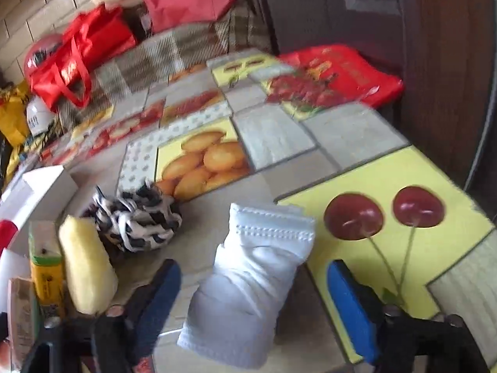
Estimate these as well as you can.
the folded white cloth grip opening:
3.9 cm.
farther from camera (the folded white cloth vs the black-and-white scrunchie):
The black-and-white scrunchie.
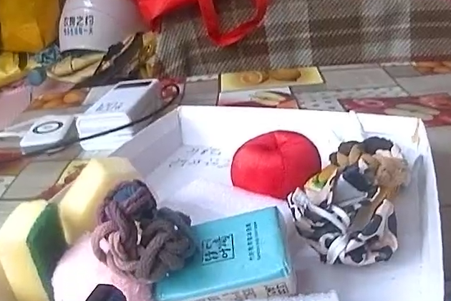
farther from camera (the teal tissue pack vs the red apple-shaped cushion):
The red apple-shaped cushion.
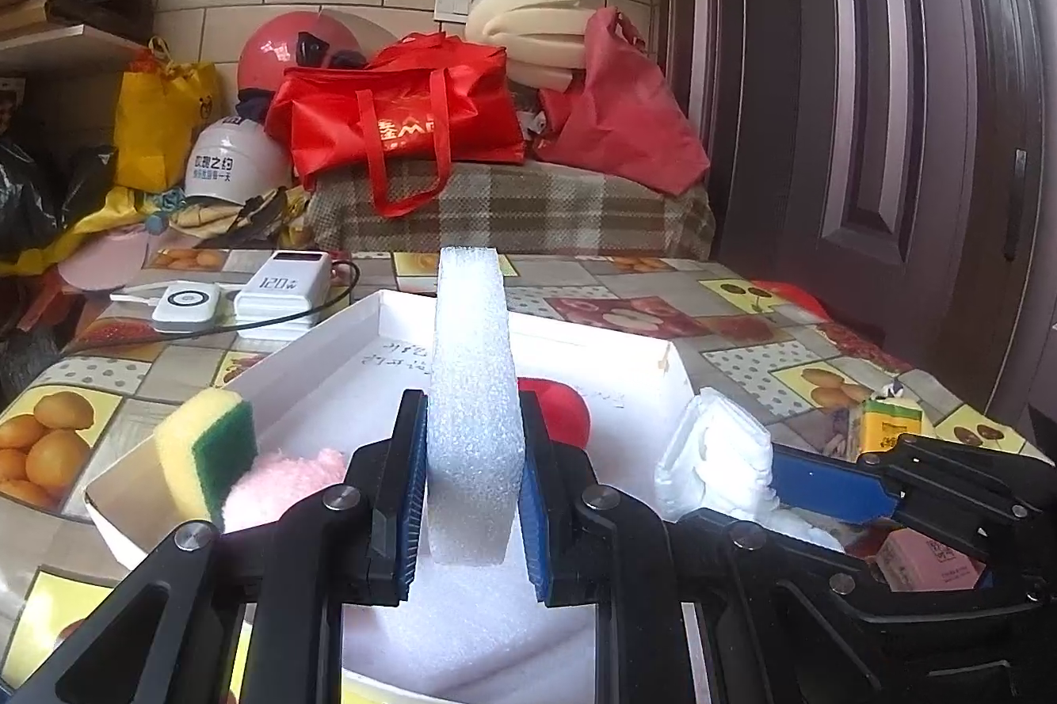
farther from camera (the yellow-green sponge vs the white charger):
The white charger.
